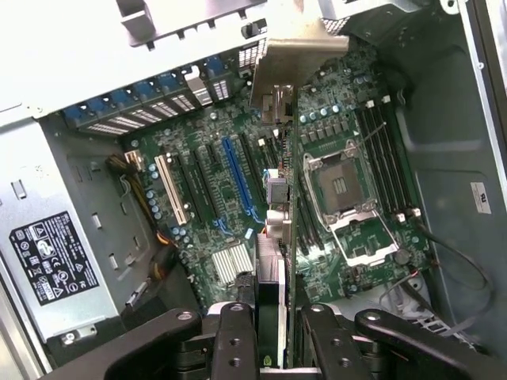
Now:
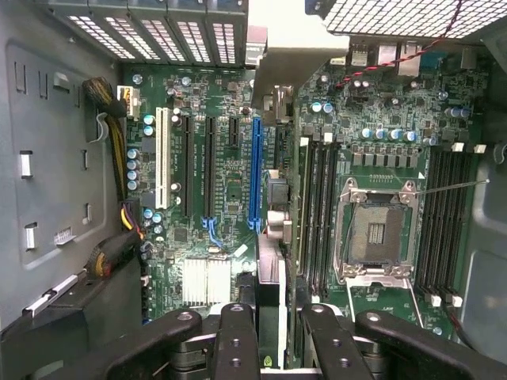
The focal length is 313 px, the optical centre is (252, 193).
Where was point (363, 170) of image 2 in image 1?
[312, 145]
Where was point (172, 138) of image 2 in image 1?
[172, 173]
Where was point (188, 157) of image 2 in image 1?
[188, 183]
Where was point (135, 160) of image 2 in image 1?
[153, 198]
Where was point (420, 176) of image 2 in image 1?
[355, 133]
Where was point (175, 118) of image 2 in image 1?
[169, 159]
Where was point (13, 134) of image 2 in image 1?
[85, 205]
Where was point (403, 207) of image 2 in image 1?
[351, 159]
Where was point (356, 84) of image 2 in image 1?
hidden
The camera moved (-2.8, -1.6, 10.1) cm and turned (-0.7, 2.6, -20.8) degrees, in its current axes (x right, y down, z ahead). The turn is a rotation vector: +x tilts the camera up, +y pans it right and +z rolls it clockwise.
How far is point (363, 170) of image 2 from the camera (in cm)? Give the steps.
Match in image 1: (312, 145)
Lens distortion: small
With the camera's turn undone = (312, 145) rotated by (0.7, -2.6, 20.8) degrees = (311, 163)
Shift in x = 311 - 363 = -52 px
Pixels from centre = 311 - 252 = 59 px
Depth = (focal length * move right - pixels from centre * move ahead) / shift = (313 * (-2.8) - 59 * 10.1) / (-52) = (-876.4 - 595.9) / (-52) = -1472.3 / (-52) = 28.3 cm
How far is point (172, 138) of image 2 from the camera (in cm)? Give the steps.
Match in image 1: (172, 173)
Lens distortion: small
With the camera's turn undone = (172, 173) rotated by (0.7, -2.6, 20.8) degrees = (170, 139)
Shift in x = 170 - 172 = -2 px, too small to triangulate
Depth by eye ≈ 27.5 cm
